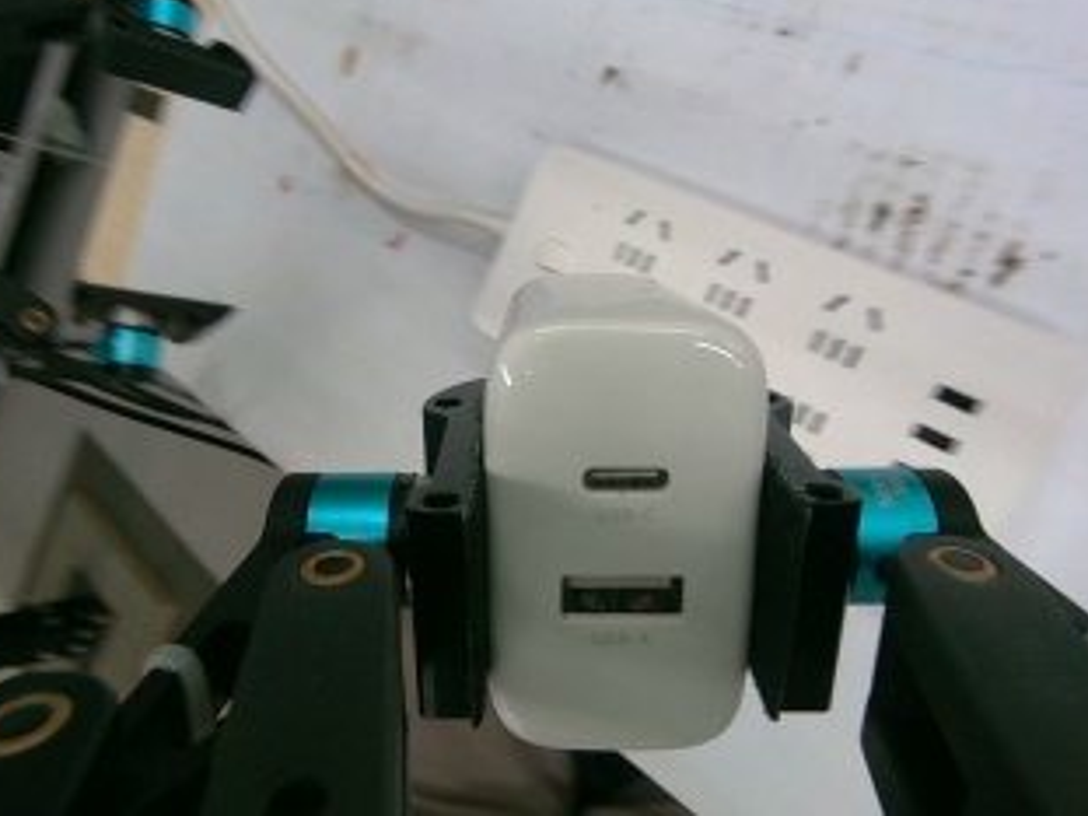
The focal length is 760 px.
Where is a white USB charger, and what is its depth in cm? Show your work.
Position in the image: (624, 520)
Endpoints: (491, 511), (757, 511)
Span in pixels = 757 - 491 = 266 px
Real span ≈ 3.0 cm
Depth = focal length · real span / span in pixels = 760 · 3.0 / 266 = 8.6 cm
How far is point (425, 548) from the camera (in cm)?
7.9
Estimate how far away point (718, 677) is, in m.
0.091
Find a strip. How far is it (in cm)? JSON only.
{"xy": [795, 334], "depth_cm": 26.7}
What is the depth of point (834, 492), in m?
0.081
